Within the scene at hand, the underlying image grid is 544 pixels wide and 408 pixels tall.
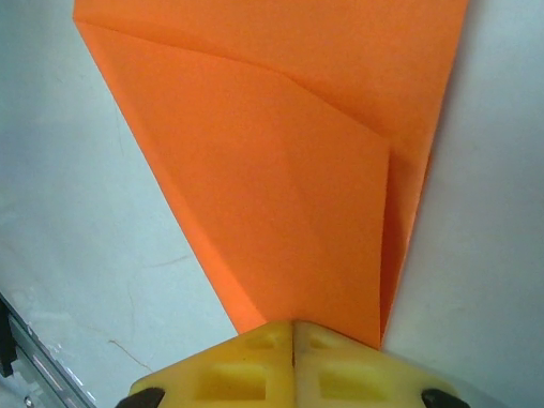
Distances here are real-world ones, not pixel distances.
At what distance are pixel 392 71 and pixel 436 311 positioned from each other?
0.130 ft

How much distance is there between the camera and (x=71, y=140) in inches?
5.56

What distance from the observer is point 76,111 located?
5.22 inches

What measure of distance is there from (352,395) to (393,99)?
5.1cm

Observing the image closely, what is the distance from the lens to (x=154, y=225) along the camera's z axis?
0.401ft

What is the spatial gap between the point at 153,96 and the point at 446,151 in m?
0.068

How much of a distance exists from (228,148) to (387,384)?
53 mm

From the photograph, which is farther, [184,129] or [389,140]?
[184,129]

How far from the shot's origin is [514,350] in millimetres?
63

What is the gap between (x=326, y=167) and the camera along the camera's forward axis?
73 mm

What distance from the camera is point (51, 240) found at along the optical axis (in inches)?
7.28

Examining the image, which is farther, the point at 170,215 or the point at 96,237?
the point at 96,237

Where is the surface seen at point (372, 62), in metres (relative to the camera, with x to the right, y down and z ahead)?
(0.015, -0.021, 0.062)

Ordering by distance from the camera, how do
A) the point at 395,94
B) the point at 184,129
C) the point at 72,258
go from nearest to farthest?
the point at 395,94
the point at 184,129
the point at 72,258

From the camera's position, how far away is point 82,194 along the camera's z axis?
5.84 inches

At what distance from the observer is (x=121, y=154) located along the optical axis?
4.81 inches

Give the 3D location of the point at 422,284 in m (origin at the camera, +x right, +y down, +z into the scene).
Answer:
(0.025, 0.013, 0.070)
